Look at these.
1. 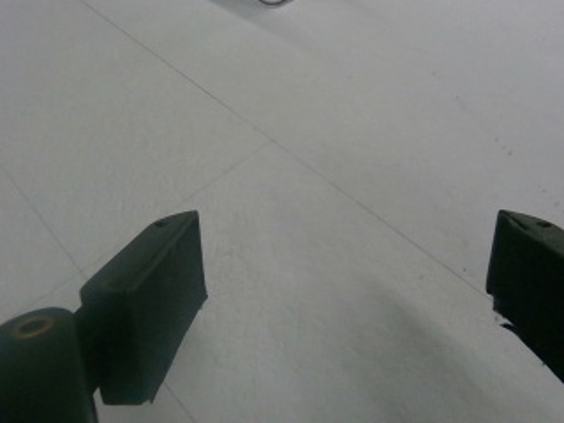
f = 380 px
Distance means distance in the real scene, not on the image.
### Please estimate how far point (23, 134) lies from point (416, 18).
0.225 m

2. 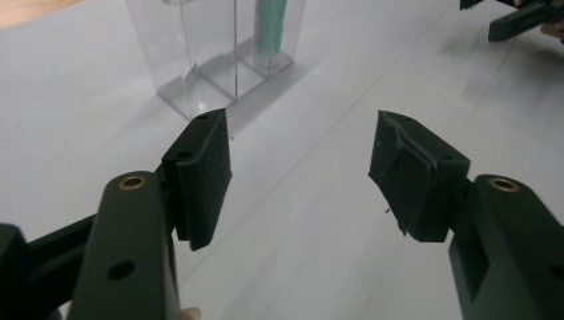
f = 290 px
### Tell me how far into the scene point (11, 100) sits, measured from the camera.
0.230 m

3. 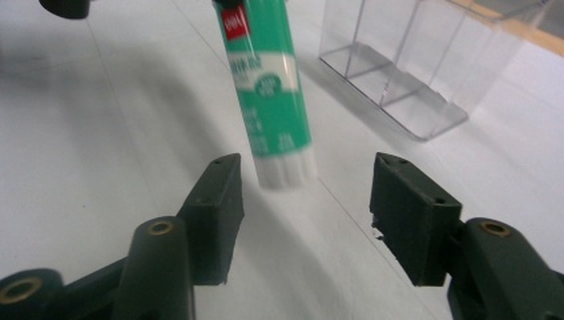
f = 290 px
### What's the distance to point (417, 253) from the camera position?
0.077 m

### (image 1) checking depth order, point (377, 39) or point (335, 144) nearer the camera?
point (335, 144)

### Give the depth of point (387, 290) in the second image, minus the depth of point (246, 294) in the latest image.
0.043 m

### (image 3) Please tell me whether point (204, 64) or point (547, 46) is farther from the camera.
point (547, 46)

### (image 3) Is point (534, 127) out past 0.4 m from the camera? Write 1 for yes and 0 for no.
0

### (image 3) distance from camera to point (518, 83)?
0.251 m

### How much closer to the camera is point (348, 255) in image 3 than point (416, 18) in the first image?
0.085 m

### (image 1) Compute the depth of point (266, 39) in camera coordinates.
0.223 m

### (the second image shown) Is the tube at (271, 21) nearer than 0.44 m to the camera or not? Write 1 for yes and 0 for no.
1

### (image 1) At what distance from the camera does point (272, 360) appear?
0.122 m

